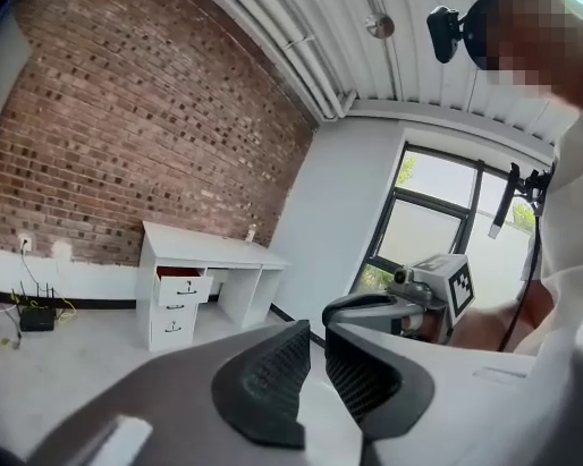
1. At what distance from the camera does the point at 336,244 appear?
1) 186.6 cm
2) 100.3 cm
1)
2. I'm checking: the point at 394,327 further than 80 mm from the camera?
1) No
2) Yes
2)
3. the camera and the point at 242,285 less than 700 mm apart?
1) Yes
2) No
2)
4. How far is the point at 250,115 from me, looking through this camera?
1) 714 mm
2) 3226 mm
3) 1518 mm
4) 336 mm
3)
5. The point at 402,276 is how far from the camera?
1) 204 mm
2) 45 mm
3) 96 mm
1)
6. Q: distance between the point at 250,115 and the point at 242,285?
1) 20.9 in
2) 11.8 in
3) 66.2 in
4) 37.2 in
3)
